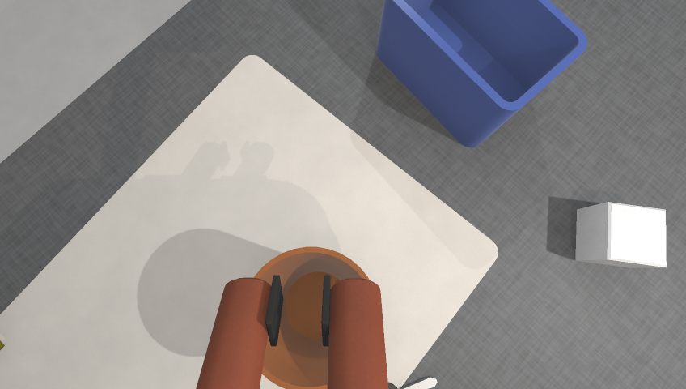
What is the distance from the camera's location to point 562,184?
0.308 metres

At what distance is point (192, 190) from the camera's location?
1.000 feet

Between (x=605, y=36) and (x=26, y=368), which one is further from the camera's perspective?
(x=605, y=36)

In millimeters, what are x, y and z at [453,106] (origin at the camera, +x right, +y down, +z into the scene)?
(78, -62, 282)

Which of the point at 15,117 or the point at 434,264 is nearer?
the point at 434,264

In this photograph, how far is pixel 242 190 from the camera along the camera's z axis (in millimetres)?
305

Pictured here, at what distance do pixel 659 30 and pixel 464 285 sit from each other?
0.271m

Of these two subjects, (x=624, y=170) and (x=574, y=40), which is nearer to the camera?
(x=574, y=40)

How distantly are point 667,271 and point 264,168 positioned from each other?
0.312 m

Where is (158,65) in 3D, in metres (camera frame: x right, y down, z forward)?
(-0.151, -0.105, 0.324)

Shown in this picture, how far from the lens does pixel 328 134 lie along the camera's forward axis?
1.029 ft

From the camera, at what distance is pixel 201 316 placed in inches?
11.34

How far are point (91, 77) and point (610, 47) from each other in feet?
4.271

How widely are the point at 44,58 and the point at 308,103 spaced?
1.264m

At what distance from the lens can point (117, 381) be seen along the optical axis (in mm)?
280

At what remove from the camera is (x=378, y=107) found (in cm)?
31.8

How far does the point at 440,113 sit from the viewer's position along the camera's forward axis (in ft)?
1.003
